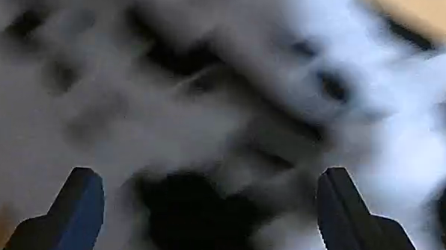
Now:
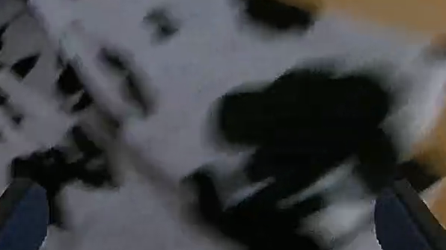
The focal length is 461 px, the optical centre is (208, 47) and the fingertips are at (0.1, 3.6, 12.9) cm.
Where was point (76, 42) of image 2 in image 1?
[223, 16]
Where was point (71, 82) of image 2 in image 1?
[199, 58]
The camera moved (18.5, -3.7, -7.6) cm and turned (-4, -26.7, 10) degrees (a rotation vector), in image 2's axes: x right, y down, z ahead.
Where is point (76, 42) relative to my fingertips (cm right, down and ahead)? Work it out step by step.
Same point in image 1: (223, 16)
Lens distortion: small
With the camera's turn undone = (223, 16) rotated by (4, 26.7, -10) degrees = (449, -47)
Disparity in x = 449 - 76 = 373 px
Pixels from centre = 449 - 208 = 241 px
Depth = (focal length * move right - pixels from centre * move ahead) / disparity = (461 * 18.5 - 241 * (-7.6)) / 373 = (8528.5 - (-1831.6)) / 373 = 10360.1 / 373 = 27.8 cm
Right of the camera: about -8.2 cm
Down from the camera: about -0.3 cm
Offset = (right, down, depth) - fingertips = (-8.2, -0.3, 27.8) - (0.1, 3.6, 12.9) = (-8.3, -3.9, 14.9) cm
If I closed now, would that point be between the fingertips? no
